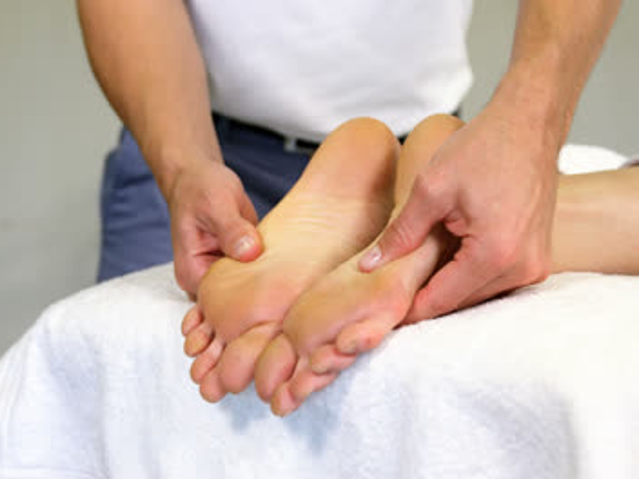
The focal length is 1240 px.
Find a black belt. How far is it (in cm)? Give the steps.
Position in the image: (284, 138)
Opposite edges: (215, 124), (458, 117)
Span in the image = √((458 - 215)² + (124 - 117)²) = 243 px
Real span ≈ 24.0 cm
Distance from the camera = focal length × real span / span in the image = 1240 × 24.0 / 243 = 122.5 cm
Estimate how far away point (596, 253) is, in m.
0.815
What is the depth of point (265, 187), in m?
1.228
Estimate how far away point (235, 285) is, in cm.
75.9
